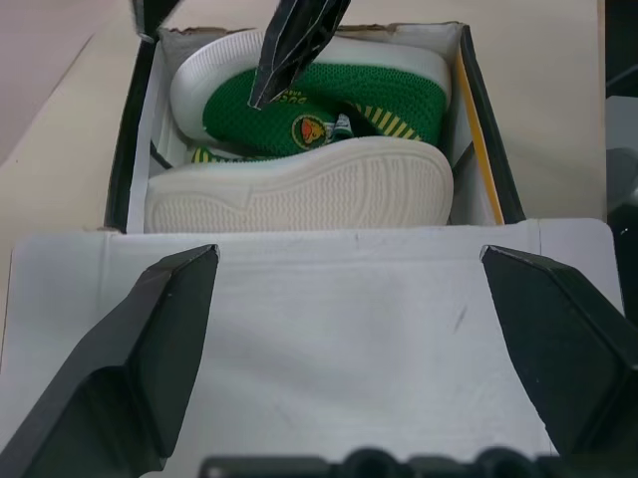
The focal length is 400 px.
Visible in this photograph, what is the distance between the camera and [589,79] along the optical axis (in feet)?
0.904

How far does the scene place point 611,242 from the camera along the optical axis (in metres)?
0.141

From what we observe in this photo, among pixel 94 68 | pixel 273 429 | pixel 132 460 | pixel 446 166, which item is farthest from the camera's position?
pixel 94 68

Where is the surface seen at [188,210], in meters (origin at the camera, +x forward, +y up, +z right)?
(0.179, 0.013, -0.059)

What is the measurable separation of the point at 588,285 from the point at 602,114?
255 millimetres

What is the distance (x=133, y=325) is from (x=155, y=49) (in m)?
0.188

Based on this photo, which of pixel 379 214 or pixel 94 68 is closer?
pixel 379 214

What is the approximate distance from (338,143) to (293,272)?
6.8 cm

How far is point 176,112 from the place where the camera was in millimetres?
207

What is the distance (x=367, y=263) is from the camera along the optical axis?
0.149 meters

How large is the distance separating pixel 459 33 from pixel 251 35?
0.111 meters

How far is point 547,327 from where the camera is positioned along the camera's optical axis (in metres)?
0.076

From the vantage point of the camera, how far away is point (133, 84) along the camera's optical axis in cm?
19.2

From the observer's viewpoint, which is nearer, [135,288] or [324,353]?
[135,288]

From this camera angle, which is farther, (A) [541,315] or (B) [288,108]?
(B) [288,108]

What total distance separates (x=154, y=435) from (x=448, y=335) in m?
0.108

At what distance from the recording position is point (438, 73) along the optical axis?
211 millimetres

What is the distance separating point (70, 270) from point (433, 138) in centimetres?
18.8

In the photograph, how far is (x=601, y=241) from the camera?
141 mm

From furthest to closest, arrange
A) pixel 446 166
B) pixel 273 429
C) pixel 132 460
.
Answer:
pixel 446 166
pixel 273 429
pixel 132 460

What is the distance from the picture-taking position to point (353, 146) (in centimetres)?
17.9

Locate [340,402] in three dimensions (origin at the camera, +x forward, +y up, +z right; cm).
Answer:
(13.6, -5.7, 0.7)

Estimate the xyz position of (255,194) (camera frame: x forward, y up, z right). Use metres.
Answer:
(0.180, 0.021, -0.029)
